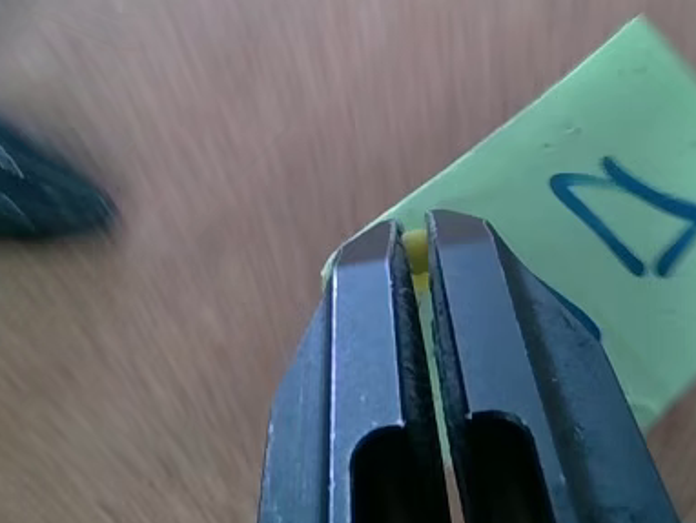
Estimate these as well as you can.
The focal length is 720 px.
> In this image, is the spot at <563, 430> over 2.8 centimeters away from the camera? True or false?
true
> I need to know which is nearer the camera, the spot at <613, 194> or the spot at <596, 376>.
the spot at <596, 376>
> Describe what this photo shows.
Two dark metal gripper jaws reach up from the bottom of the view, with a small yellow object between their tips. Behind them is a light green piece of paper with dark blue marker lines, on a brown surface. A blurry dark object pokes in from the left edge.
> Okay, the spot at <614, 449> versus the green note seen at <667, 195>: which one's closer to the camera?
the spot at <614, 449>
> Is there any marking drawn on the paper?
Yes, in dark blue
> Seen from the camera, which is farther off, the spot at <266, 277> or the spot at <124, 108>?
the spot at <124, 108>
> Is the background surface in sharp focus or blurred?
Blurred, with streaky smearing
